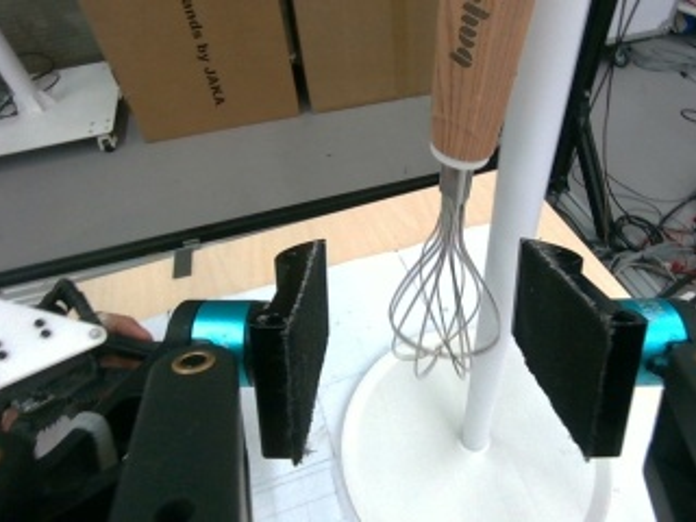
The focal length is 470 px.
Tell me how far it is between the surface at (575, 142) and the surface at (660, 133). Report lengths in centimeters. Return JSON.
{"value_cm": 67.6}
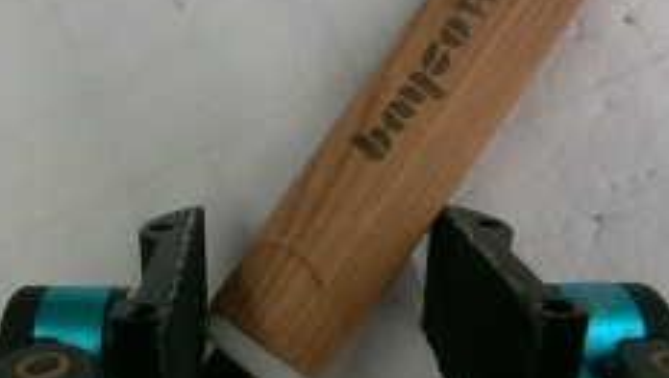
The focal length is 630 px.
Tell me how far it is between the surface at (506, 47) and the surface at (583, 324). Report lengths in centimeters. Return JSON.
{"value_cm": 4.9}
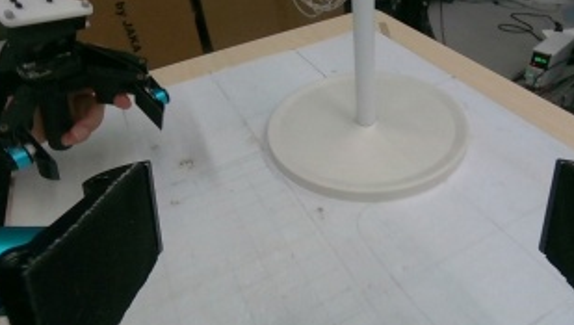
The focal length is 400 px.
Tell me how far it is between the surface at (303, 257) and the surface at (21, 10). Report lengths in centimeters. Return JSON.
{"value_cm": 28.3}
